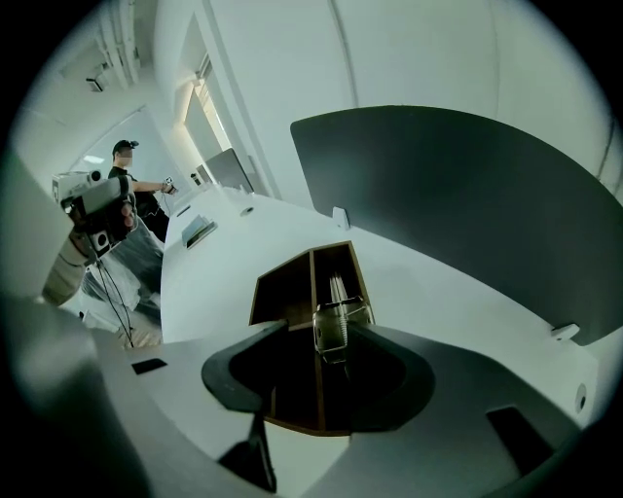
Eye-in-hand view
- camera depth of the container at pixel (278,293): 0.256 m.
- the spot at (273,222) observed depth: 0.482 m.
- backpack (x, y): Not visible.
